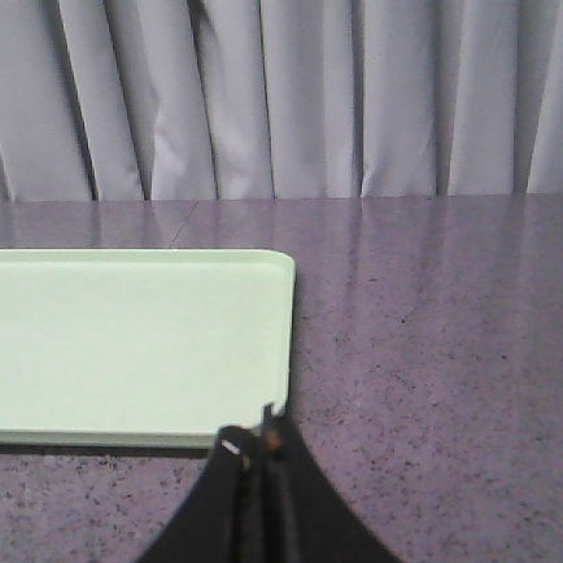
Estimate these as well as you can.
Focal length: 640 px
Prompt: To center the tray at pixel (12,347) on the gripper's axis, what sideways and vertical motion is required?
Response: 0.148 m to the left / 0.096 m down.

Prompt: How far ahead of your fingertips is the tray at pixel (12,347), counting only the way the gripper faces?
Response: Roughly 0.257 m.

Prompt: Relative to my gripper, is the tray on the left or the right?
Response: Left.

